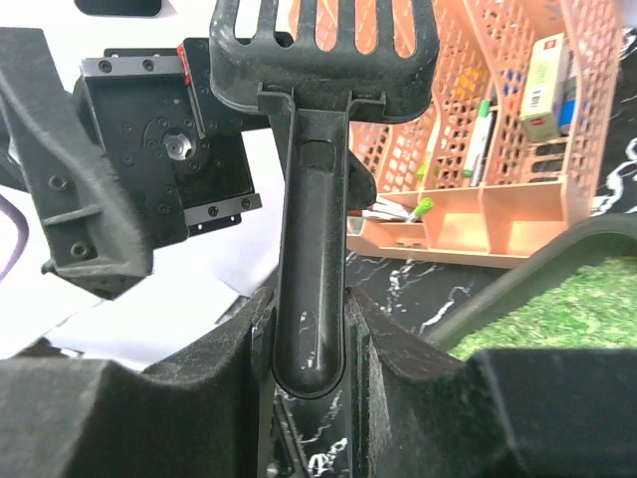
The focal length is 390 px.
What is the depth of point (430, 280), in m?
0.53
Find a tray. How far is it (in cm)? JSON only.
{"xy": [602, 238], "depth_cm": 32.6}
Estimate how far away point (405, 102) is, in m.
0.17
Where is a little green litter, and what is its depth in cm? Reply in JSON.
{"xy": [589, 313], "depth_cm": 36.6}
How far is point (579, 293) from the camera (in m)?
0.39
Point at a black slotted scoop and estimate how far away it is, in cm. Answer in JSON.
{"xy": [339, 85], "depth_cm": 15.0}
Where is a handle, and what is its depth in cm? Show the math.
Pixel: (311, 314)
Edge pixels: (280, 254), (343, 255)
Apparent span = √((343 − 280)² + (255 − 254)²) = 63 px
True span ≈ 2.2 cm
Distance = focal length × true span / apparent span = 390 × 2.2 / 63 = 13.6 cm
